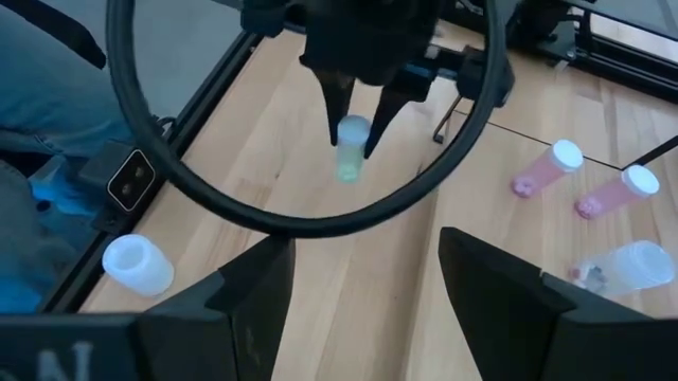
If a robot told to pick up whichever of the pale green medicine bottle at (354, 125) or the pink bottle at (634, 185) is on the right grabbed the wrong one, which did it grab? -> the pale green medicine bottle
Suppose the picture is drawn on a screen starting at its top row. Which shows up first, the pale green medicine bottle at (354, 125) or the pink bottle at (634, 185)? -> the pale green medicine bottle
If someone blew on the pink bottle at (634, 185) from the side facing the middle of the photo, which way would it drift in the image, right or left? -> right
